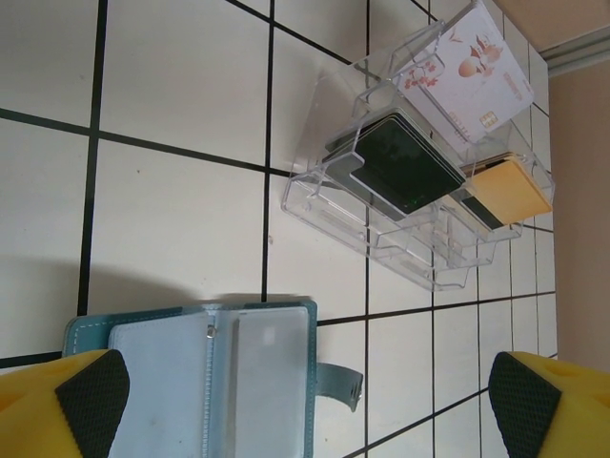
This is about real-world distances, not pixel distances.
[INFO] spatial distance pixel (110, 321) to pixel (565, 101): 81.7 centimetres
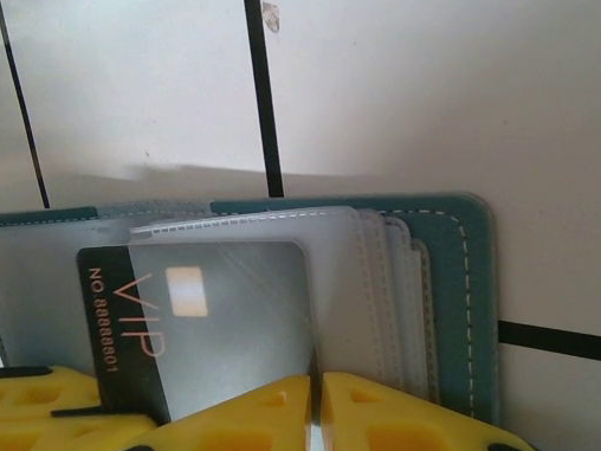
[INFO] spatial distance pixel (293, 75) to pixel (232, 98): 1.6 centimetres
